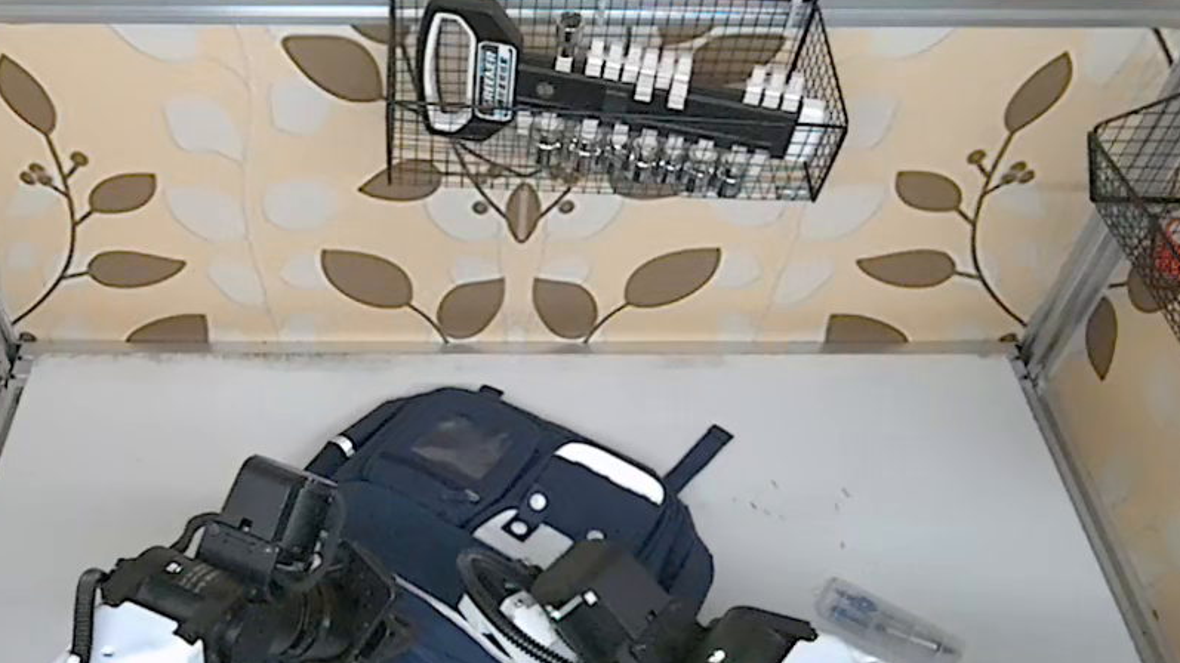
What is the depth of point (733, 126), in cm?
84.4
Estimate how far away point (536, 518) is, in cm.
98.4
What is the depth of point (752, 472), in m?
1.12
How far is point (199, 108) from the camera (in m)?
1.04
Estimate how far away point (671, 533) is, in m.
1.01
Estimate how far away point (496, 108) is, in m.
0.90
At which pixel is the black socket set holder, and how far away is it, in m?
(475, 76), 0.876 m
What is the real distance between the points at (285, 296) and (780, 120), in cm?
58.9
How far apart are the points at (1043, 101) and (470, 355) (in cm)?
61.9
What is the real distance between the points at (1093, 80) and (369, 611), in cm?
83.9
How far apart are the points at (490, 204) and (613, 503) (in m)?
0.34
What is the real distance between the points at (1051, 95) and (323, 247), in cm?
72.3
